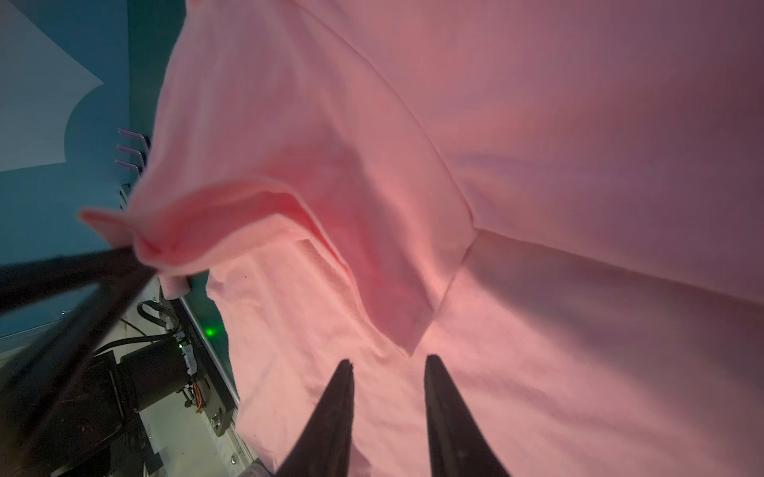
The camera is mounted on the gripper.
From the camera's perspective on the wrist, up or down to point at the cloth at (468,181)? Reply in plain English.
The answer is up.
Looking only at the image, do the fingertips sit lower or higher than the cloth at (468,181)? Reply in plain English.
The fingertips are lower in the image.
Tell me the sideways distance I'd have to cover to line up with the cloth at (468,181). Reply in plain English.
Best guess: 3.7cm right.
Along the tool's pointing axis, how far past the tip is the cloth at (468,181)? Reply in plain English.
Still 4.4cm.
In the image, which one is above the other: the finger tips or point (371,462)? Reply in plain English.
In the image, the finger tips are above point (371,462).
